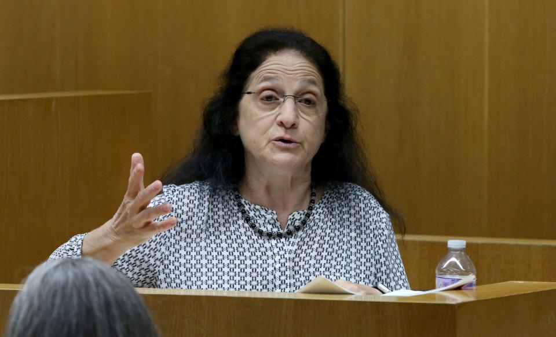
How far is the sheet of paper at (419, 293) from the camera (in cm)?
556.9
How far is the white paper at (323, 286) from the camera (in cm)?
551.9
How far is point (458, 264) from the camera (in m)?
5.943
